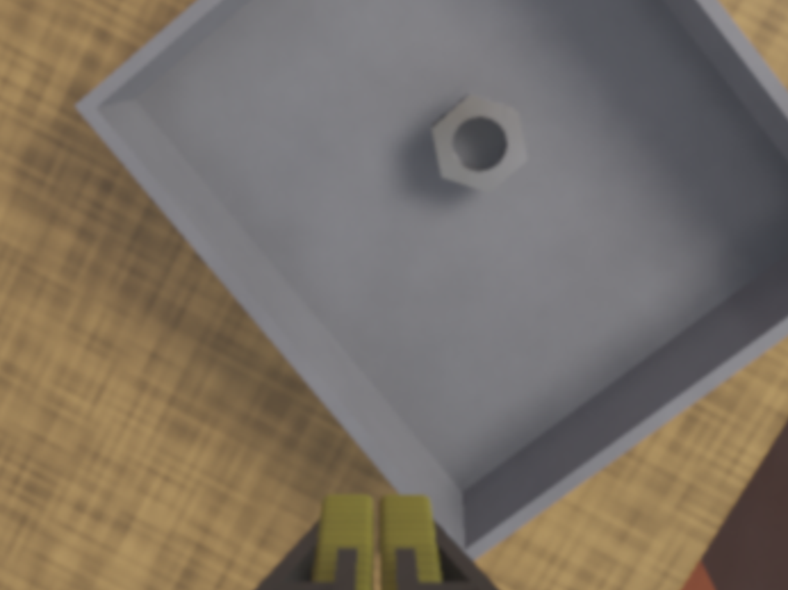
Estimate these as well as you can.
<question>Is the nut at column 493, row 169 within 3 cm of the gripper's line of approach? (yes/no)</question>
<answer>No.</answer>
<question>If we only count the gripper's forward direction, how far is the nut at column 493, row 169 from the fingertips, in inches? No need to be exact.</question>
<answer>10 in.</answer>
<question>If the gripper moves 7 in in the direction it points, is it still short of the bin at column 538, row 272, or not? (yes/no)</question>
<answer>Yes.</answer>
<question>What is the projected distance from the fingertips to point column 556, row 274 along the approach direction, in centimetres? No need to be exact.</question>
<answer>28 cm.</answer>
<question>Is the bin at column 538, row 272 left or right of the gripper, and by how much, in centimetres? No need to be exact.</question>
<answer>6 cm to the right.</answer>
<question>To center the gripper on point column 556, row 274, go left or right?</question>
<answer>Right.</answer>
